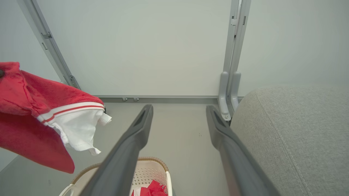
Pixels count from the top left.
I want the depth gap: how far behind the point at (108, 15) is the point at (116, 84) in cm?
=> About 23.0 centimeters.
I want the depth gap: how far behind the point at (85, 177) is the point at (39, 17) in cm?
=> About 24.4 centimeters.
I want the depth gap: how far behind the point at (230, 164) is the point at (153, 158) in cm?
=> About 36.3 centimeters.
